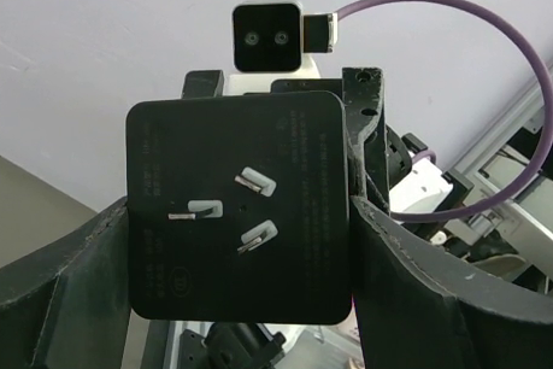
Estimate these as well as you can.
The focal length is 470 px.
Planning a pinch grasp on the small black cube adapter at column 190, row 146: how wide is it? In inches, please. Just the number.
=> 2.3
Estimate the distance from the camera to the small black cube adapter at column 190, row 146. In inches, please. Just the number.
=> 4.9
